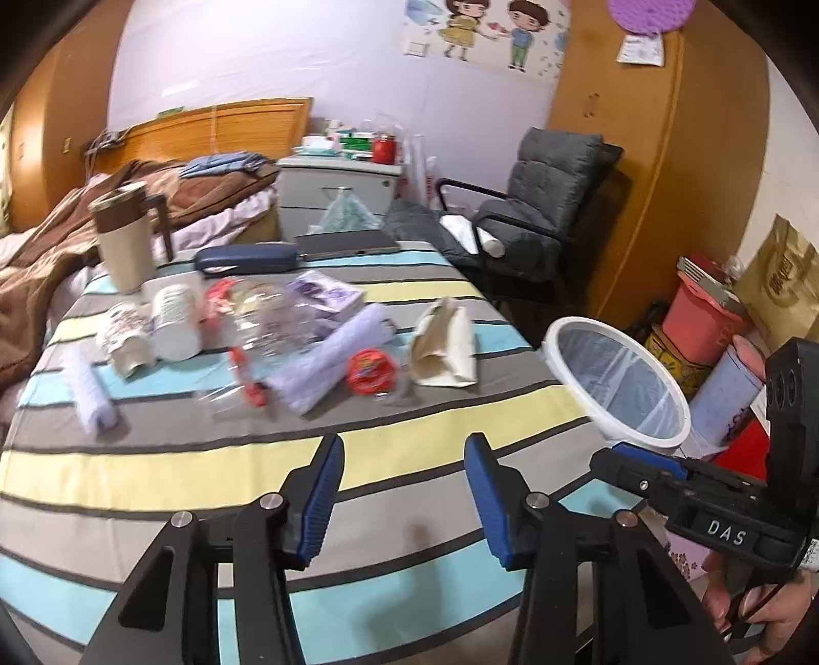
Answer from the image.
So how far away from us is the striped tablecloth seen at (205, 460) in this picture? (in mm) About 170 mm.
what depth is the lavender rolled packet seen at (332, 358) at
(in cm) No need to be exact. Somewhere near 22 cm.
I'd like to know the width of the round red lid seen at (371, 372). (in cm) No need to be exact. 4 cm, roughly.
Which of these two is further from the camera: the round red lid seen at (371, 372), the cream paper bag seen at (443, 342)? The cream paper bag is further.
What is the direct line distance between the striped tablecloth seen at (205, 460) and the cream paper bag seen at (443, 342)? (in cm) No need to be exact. Looks like 21 cm.
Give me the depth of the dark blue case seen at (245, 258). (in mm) Maybe 345 mm.
